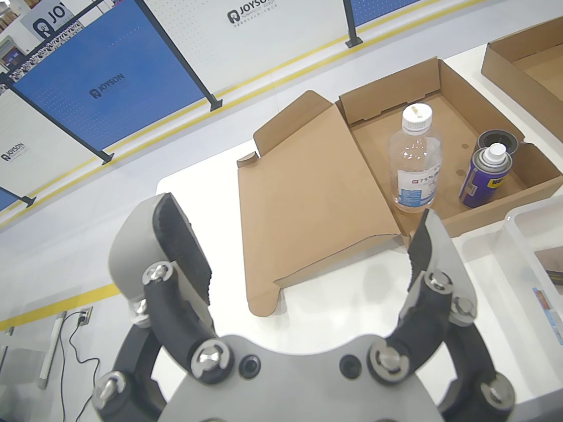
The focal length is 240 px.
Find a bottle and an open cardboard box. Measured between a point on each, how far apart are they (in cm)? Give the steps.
Bottle: at (415, 163), depth ~ 28.9 cm
Open cardboard box: at (305, 183), depth ~ 44.4 cm
Difference in the image plane ~ 13.1 cm
Depth difference = 44.4 - 28.9 = 15.5 cm
Straight-line distance = sqrt(difference in the image plane**2 + depth difference**2) = sqrt(13.1**2 + 15.5**2) = 20.3 cm
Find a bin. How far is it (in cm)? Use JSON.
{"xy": [531, 273], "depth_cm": 22.6}
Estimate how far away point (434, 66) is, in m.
0.460
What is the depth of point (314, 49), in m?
2.259
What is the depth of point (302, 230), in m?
0.401
